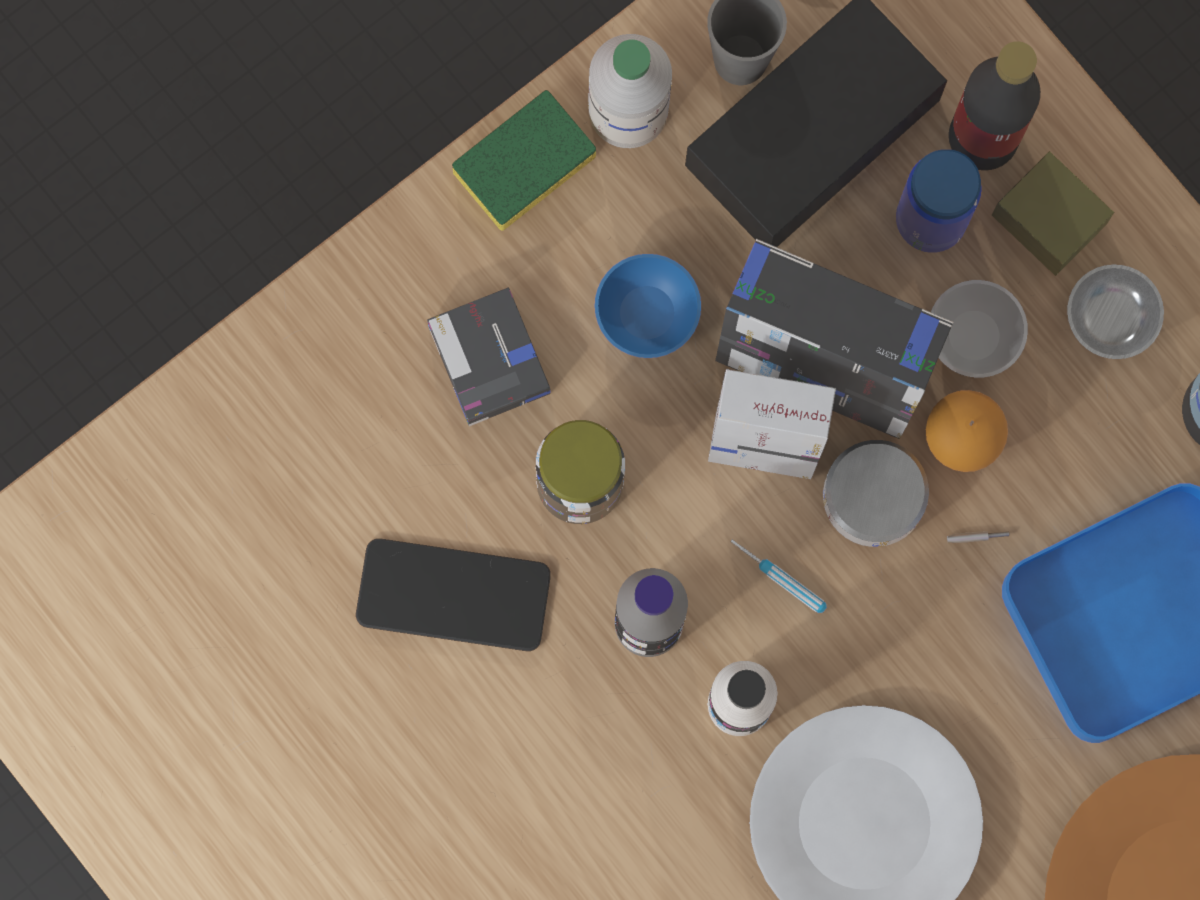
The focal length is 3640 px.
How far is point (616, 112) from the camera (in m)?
2.96
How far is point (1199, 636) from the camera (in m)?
2.99
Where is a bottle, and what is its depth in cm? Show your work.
Pixel: (650, 612)
Edges: (616, 605), (684, 619)
Span in the image = √((684 - 616)² + (619 - 605)²) = 69 px
Actual span ≈ 5.4 cm
Distance = focal length × actual span / span in the image = 3640 × 5.4 / 69 = 284.9 cm
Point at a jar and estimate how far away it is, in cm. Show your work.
Pixel: (938, 201)
Edges: (905, 186), (972, 215)
Span in the image = √((972 - 905)² + (215 - 186)²) = 73 px
Actual span ≈ 5.9 cm
Distance = focal length × actual span / span in the image = 3640 × 5.9 / 73 = 294.2 cm
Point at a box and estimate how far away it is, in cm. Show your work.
Pixel: (831, 337)
Edges: (731, 298), (927, 381)
Span in the image = √((927 - 731)² + (381 - 298)²) = 213 px
Actual span ≈ 16.5 cm
Distance = focal length × actual span / span in the image = 3640 × 16.5 / 213 = 282.0 cm
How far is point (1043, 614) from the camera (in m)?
2.99
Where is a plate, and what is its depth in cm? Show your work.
Pixel: (866, 810)
Edges: (751, 803), (980, 803)
Span in the image = 980 - 751 = 229 px
Actual span ≈ 18.6 cm
Distance = focal length × actual span / span in the image = 3640 × 18.6 / 229 = 295.7 cm
